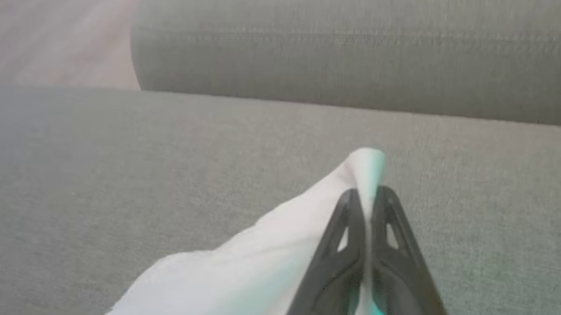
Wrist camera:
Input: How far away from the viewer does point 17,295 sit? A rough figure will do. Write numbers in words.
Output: Twenty-two centimetres.
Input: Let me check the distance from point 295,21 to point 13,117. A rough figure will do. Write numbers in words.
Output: Twenty-five centimetres.
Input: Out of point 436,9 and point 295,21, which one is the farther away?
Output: Point 295,21.
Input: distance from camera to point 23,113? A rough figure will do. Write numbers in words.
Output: Thirty-five centimetres.
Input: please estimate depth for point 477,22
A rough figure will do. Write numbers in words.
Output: Thirty-two centimetres.
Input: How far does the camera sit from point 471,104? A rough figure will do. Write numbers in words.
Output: Thirty-four centimetres.
